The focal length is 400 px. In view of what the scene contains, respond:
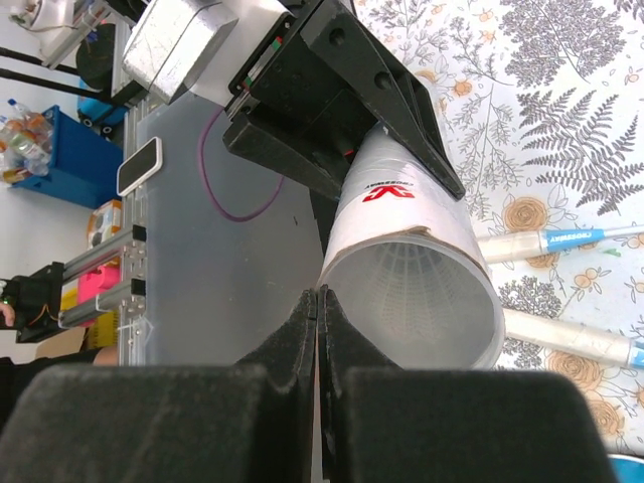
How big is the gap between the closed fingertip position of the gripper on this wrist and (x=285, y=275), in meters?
0.40

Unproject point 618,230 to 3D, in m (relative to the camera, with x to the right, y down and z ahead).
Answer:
(0.258, -0.013, 0.341)

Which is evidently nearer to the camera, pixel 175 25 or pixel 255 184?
pixel 175 25

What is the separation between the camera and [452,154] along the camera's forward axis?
0.45 m

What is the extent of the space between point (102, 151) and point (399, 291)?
239.1cm

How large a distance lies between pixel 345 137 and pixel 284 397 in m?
0.23

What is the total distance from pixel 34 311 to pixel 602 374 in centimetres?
94.2

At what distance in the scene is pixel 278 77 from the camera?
0.20 metres

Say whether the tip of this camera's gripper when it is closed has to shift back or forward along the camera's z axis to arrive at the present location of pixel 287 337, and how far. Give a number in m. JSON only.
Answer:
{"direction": "back", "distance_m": 0.054}

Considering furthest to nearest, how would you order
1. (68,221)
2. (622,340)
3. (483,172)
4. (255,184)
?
(68,221) → (255,184) → (483,172) → (622,340)

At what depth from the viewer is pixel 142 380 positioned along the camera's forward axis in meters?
0.03

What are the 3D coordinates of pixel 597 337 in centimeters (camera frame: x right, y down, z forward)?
(22.7, 7.6, 32.3)

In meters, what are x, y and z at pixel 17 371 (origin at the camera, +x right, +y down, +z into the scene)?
(-0.696, 0.287, 0.892)

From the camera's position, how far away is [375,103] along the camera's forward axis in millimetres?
203

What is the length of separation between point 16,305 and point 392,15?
868 mm

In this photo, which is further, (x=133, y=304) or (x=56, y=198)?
(x=56, y=198)

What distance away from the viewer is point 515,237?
0.38 metres

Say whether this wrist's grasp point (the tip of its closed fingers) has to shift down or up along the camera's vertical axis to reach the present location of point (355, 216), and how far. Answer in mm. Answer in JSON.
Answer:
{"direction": "up", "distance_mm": 30}

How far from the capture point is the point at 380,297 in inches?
6.19

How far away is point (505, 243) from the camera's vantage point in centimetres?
37.8

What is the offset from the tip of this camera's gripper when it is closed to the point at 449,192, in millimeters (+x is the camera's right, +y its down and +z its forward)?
(69, -48, 63)

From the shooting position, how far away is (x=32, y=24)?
3.439 feet

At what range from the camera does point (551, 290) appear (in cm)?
36.8

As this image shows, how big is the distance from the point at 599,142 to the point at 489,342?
0.34m

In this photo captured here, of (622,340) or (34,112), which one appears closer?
(622,340)

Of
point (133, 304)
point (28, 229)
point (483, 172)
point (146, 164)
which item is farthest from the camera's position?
point (28, 229)

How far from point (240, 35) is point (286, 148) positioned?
0.193ft
